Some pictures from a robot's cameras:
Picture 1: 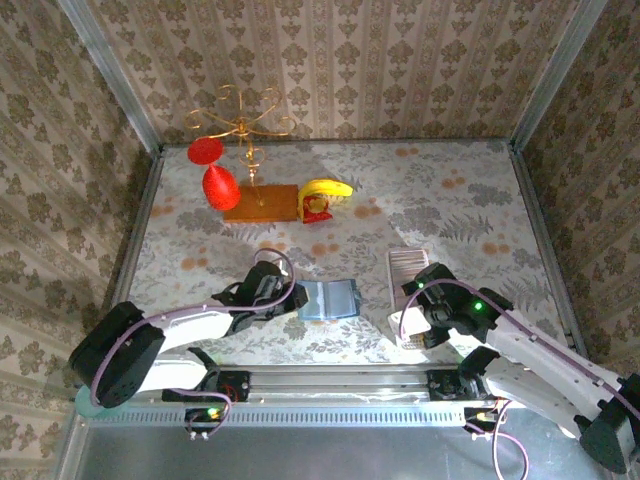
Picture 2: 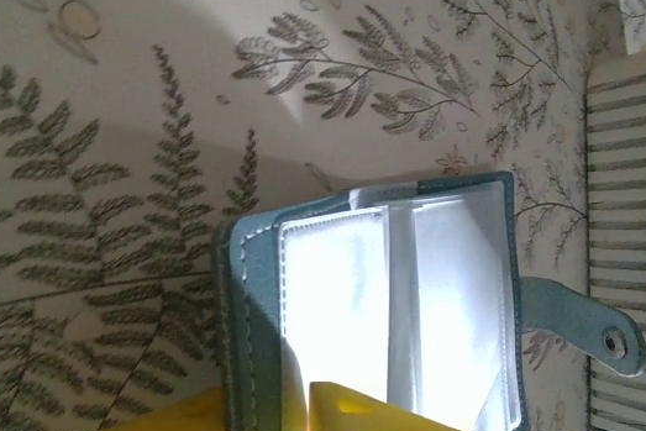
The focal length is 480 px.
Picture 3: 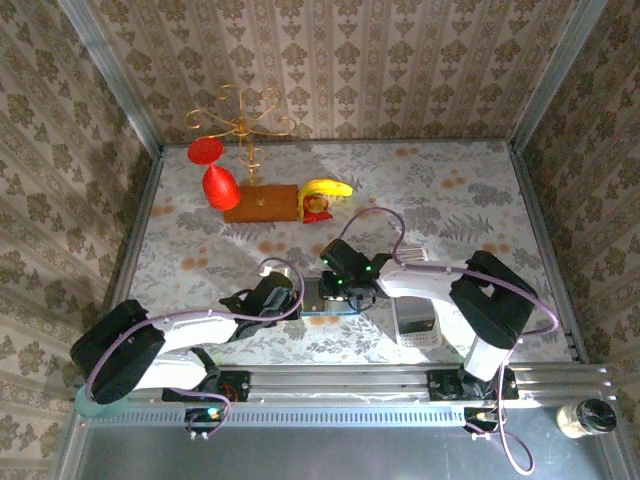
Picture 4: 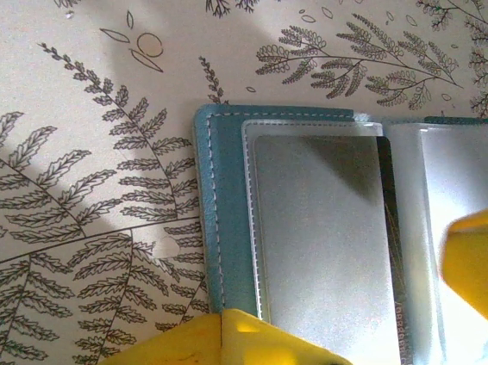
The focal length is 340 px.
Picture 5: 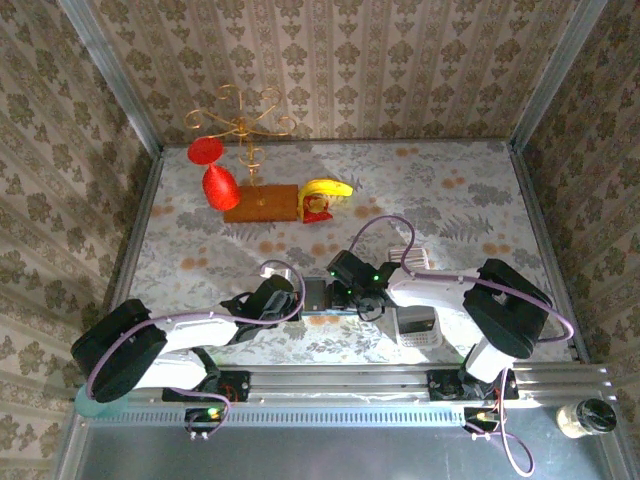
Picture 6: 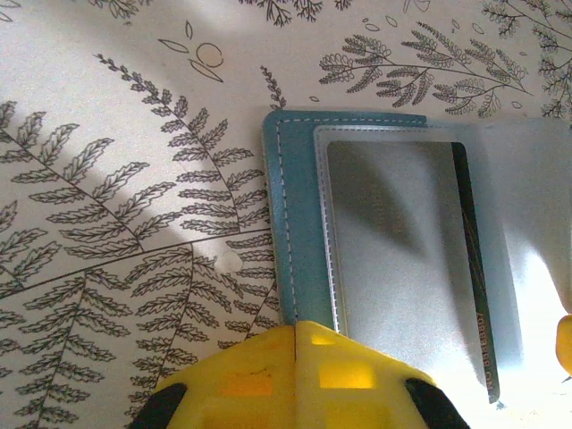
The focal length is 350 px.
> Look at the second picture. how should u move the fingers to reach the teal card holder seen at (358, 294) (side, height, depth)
23 mm to the right, 2 mm up, 37 mm forward.
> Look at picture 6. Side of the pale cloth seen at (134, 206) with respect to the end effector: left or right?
Left.
